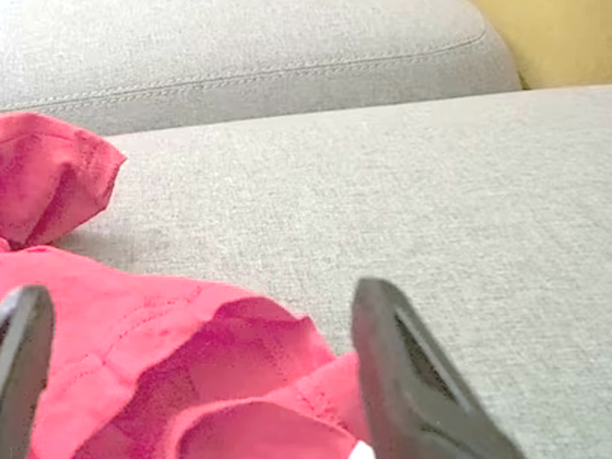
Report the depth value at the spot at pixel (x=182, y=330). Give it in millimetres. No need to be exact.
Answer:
184
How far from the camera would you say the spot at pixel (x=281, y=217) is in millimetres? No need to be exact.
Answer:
293
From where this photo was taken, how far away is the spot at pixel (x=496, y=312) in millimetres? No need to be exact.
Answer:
243
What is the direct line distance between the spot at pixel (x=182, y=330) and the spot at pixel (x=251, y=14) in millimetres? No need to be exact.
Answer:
470
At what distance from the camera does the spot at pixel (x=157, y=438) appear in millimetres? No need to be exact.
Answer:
173
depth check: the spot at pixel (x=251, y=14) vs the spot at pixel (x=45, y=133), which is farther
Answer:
spot at pixel (x=251, y=14)
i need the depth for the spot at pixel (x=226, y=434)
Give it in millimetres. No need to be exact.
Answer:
167
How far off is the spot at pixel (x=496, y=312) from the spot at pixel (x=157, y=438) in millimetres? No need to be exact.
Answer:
120
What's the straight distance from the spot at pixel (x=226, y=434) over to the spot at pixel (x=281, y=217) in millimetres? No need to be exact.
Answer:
136
